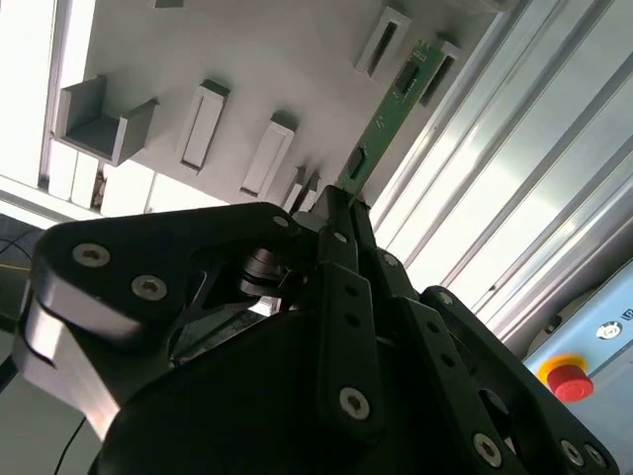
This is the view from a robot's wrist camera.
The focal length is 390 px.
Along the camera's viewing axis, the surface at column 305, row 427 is 6 cm out.
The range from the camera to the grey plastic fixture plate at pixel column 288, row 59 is 23 cm.
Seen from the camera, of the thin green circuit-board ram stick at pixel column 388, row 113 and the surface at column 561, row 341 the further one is the surface at column 561, row 341.
